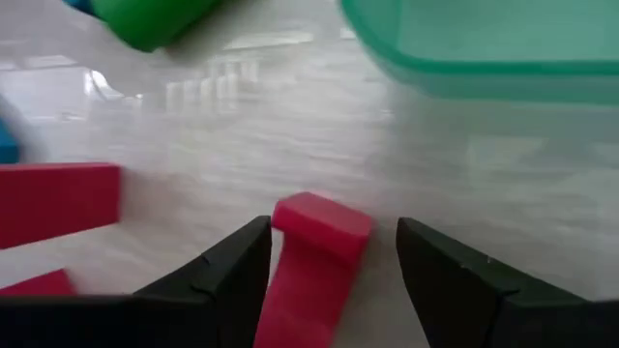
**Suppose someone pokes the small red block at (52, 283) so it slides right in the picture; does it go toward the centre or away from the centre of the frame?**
Toward the centre

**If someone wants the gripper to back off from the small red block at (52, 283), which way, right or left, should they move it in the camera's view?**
Right

